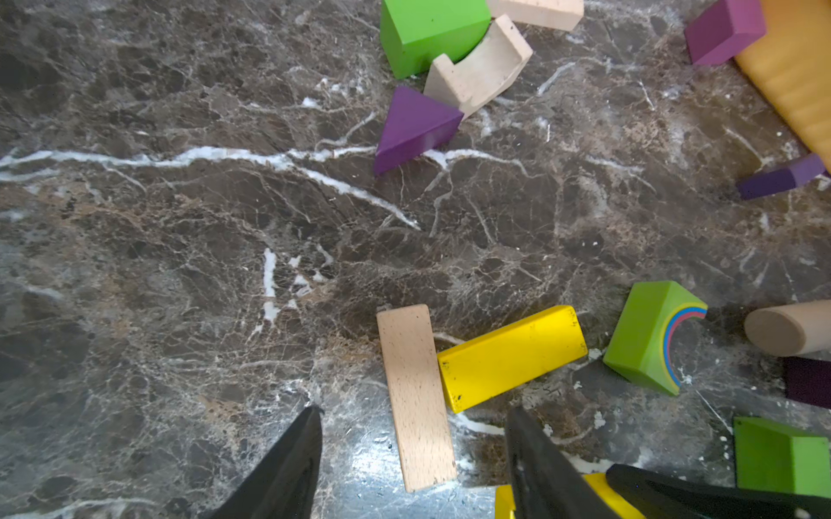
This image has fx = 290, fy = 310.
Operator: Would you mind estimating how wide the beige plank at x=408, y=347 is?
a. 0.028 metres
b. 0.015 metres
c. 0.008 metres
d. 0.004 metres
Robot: a
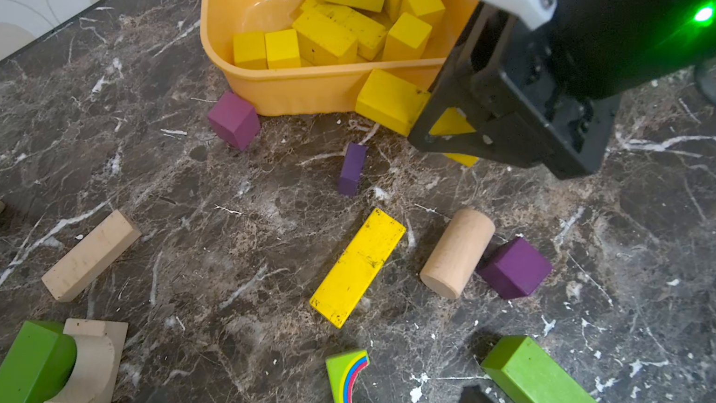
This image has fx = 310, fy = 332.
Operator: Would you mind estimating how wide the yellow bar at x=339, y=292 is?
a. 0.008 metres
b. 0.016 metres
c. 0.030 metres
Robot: c
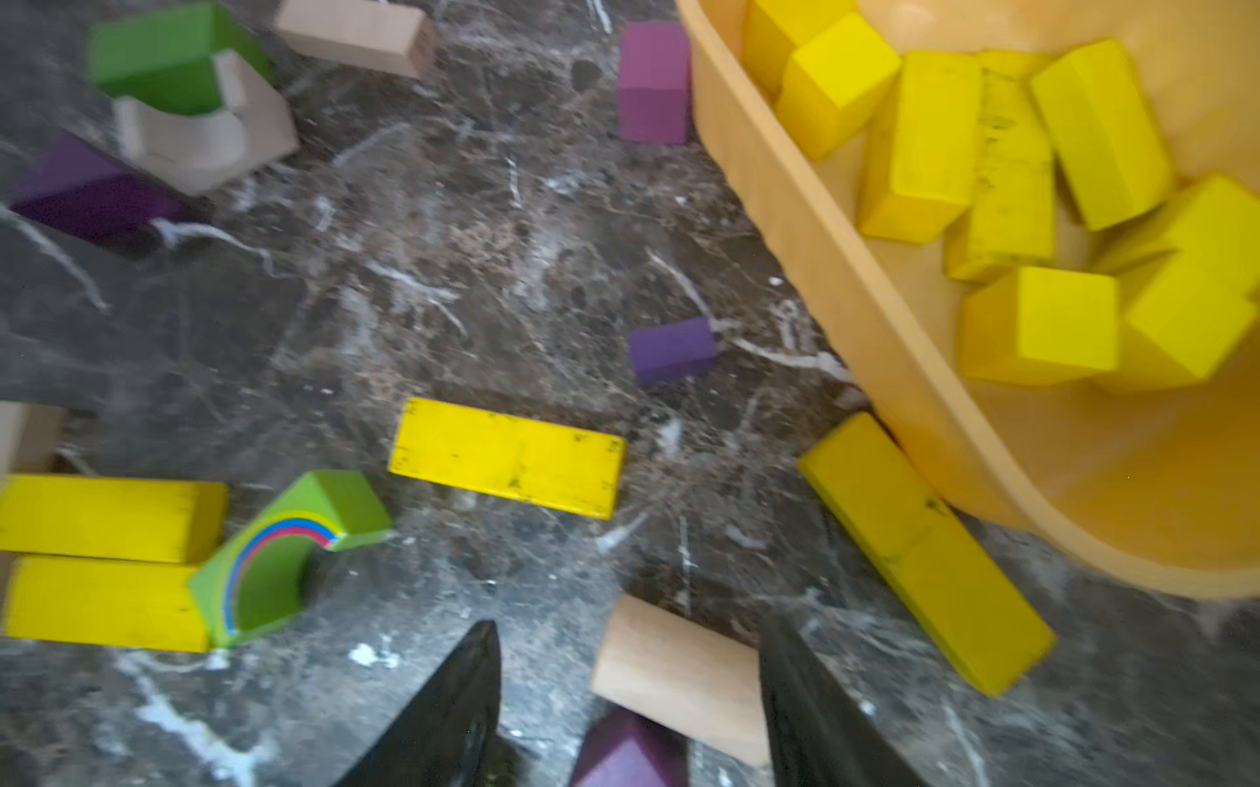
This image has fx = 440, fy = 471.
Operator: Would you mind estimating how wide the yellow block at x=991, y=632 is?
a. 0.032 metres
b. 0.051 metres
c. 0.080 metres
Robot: a
